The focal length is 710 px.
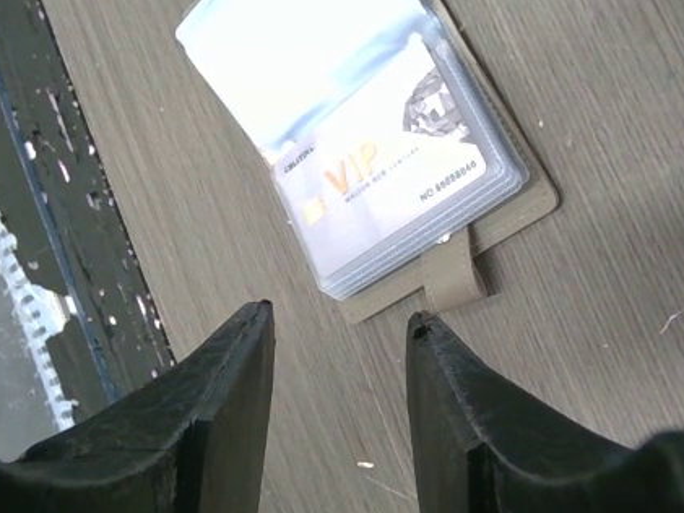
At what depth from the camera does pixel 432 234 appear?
0.254 meters

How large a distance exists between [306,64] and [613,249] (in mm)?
132

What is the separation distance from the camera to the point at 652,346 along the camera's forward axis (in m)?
0.229

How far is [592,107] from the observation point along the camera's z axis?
0.742ft

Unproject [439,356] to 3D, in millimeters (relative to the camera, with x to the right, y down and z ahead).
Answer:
(16, 16, 114)

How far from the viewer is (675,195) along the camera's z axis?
217 millimetres

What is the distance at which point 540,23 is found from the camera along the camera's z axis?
0.231 meters

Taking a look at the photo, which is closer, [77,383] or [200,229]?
[200,229]

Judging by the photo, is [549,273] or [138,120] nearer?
[549,273]

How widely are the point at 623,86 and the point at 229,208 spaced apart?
18.1 centimetres

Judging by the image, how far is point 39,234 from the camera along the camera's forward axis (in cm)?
41.8

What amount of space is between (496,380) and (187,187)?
0.866 ft

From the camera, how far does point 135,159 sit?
14.24 inches

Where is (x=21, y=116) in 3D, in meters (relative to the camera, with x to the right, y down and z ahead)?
(-0.188, -0.083, 0.413)

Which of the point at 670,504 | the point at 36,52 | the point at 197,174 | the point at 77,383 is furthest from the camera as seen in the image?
the point at 77,383

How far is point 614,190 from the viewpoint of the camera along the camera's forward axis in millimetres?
227

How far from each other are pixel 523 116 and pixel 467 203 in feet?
0.119

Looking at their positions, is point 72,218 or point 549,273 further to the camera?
point 72,218

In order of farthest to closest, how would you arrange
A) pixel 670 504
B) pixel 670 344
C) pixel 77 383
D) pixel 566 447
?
pixel 77 383 > pixel 670 344 > pixel 566 447 > pixel 670 504

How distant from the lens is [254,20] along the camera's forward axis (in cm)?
27.6

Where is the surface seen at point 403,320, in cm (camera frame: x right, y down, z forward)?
(2.5, 2.6, 28.3)

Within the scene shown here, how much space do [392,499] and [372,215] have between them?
0.417 feet

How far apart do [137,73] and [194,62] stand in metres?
0.069
